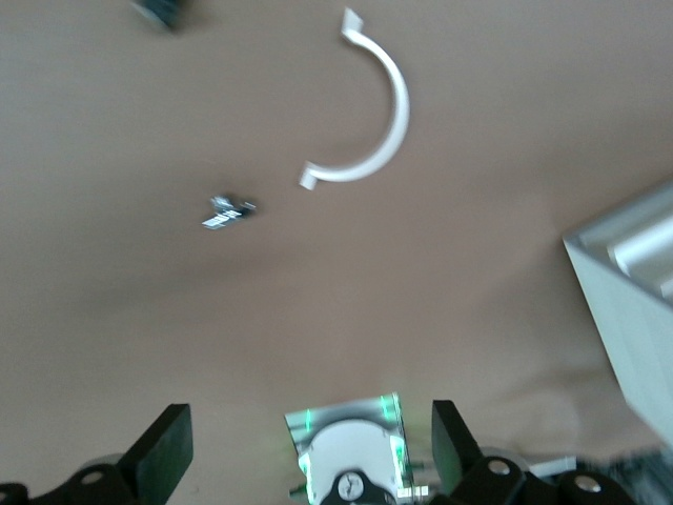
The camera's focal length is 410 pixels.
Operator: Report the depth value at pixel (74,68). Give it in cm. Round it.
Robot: 44
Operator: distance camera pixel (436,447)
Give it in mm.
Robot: 143
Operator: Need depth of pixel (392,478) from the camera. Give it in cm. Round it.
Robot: 64
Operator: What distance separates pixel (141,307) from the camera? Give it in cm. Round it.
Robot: 58
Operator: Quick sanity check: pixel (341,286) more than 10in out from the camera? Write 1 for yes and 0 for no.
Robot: 1
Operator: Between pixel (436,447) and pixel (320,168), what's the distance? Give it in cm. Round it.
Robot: 41
